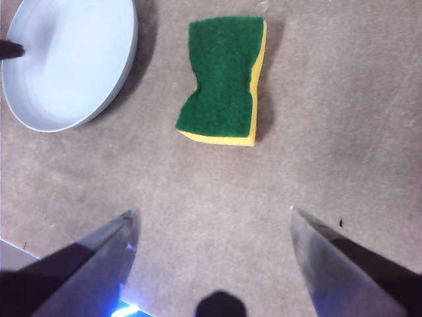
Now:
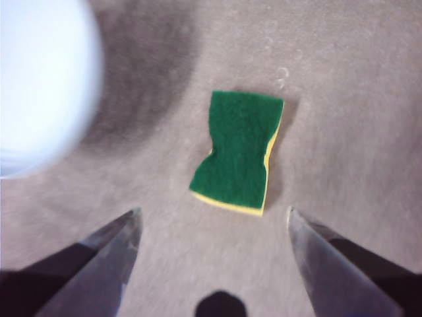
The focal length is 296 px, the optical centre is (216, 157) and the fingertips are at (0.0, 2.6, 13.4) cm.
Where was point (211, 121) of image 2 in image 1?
[192, 55]
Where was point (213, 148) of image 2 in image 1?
[197, 84]
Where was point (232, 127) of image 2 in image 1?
[212, 56]
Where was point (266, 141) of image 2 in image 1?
[249, 66]
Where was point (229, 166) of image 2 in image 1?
[212, 97]
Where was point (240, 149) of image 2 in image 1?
[221, 78]
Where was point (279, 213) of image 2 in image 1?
[272, 143]
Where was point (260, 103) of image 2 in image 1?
[238, 25]
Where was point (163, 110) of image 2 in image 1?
[148, 58]
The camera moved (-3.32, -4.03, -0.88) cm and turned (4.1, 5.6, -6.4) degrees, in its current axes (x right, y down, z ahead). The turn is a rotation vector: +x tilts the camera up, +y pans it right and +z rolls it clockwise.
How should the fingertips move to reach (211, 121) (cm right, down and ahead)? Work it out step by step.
Same point in image 1: (192, 55)
Lens distortion: small
Without the rotation = (192, 55) rotated by (-4.1, -5.6, 6.4) degrees = (174, 74)
Parallax in y = 74 − 121 = -47 px
Pixels from centre = 74 − 157 = -83 px
Depth = (focal length × move down − pixels from centre × move ahead) / parallax = (296 × (-4.03) − (-83) × (-0.88)) / (-47) = (-1192.88 − 73.04) / (-47) = -1265.92 / (-47) = 26.9 cm
Right of the camera = (x − centre x) × depth / focal length = (211 − 216) × 26.9 / 296 = -0.5 cm
Down from the camera = (y − centre y) × depth / focal length = (121 − 157) × 26.9 / 296 = -3.3 cm
Offset = (right, down, depth) − fingertips = (-0.5, -3.3, 26.9) − (0.0, 2.6, 13.4) = (-0.5, -5.9, 13.5) cm
Between the fingers? no
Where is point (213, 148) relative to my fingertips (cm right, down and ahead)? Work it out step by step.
Same point in image 1: (197, 84)
Lens distortion: small
Without the rotation = (197, 84) rotated by (-4.1, -5.6, 6.4) degrees = (175, 102)
Parallax in y = 102 − 148 = -46 px
Pixels from centre = 102 − 157 = -55 px
Depth = (focal length × move down − pixels from centre × move ahead) / parallax = (296 × (-4.03) − (-55) × (-0.88)) / (-46) = (-1192.88 − 48.4) / (-46) = -1241.28 / (-46) = 27.0 cm
Right of the camera = (x − centre x) × depth / focal length = (213 − 216) × 27.0 / 296 = -0.3 cm
Down from the camera = (y − centre y) × depth / focal length = (148 − 157) × 27.0 / 296 = -0.8 cm
Offset = (right, down, depth) − fingertips = (-0.3, -0.8, 27.0) − (0.0, 2.6, 13.4) = (-0.3, -3.4, 13.6) cm
Between the fingers? no
